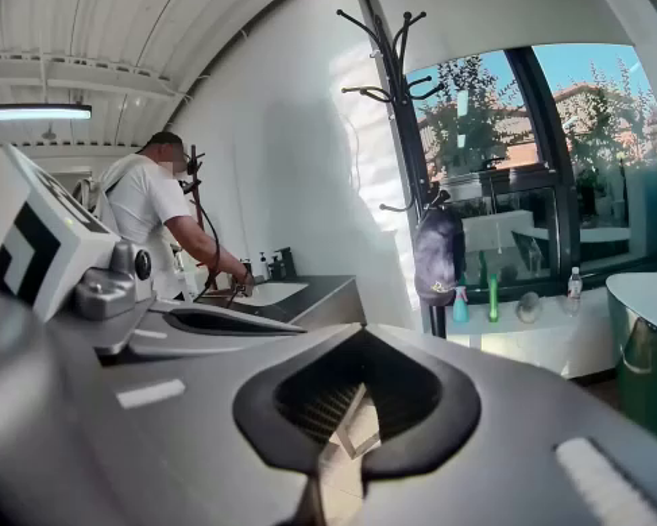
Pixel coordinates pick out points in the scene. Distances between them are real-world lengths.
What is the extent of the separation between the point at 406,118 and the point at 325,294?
27.18 inches

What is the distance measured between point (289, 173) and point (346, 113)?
445 mm

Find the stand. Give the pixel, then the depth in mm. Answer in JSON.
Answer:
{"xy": [400, 100], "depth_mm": 437}

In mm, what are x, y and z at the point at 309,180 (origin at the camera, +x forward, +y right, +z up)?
(999, -106, 423)

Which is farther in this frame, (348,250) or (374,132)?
(348,250)

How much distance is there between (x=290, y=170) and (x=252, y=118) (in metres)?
0.550

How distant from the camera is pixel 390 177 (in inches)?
30.16

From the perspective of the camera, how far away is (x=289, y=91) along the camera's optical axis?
93.3 cm

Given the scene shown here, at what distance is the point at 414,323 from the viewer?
88.2 cm

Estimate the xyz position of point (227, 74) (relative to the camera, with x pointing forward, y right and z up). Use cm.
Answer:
(123.8, -94.5, 152.5)

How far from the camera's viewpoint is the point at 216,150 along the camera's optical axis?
1.454 meters

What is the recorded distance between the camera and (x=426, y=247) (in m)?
0.440

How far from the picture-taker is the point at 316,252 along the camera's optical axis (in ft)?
3.575

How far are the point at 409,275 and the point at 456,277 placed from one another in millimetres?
408

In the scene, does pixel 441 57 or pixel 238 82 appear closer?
pixel 441 57

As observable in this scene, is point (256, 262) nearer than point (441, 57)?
No

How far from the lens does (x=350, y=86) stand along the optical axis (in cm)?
74.1

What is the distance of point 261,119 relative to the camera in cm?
110.0

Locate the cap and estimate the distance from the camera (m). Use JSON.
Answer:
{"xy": [440, 252], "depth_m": 0.414}
